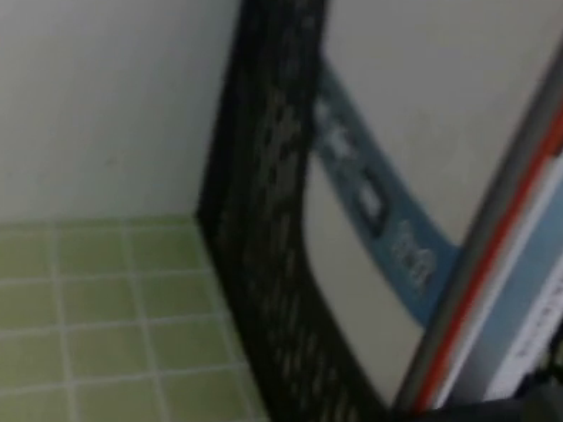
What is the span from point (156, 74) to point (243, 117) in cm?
6.4

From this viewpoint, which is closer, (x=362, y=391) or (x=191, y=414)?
(x=362, y=391)

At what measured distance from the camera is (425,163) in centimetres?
32.9

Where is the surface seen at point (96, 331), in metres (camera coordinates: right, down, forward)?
(-0.112, 0.073, 0.522)

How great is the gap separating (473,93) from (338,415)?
0.624ft

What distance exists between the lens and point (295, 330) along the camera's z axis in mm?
467

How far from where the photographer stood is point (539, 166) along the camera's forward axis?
28.4cm

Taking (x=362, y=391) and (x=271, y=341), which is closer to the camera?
(x=362, y=391)

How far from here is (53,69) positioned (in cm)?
51.3

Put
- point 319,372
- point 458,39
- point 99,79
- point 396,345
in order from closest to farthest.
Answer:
point 458,39 → point 396,345 → point 319,372 → point 99,79

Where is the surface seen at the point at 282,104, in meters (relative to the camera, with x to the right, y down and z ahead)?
(0.001, -0.056, 0.459)

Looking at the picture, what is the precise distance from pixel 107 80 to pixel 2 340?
0.167 m

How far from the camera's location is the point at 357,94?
14.89 inches

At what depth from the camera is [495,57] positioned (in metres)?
0.286

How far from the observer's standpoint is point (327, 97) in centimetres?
40.8

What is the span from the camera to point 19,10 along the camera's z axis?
1.584ft

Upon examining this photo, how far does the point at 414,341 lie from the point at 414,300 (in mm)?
18

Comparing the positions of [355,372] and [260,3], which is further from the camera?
[260,3]

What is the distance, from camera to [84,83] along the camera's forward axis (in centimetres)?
52.6

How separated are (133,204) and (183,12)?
15.1 centimetres

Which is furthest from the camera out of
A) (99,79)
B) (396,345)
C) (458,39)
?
(99,79)

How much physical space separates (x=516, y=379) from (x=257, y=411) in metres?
0.171

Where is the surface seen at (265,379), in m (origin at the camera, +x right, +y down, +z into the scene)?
(-0.009, 0.099, 0.508)
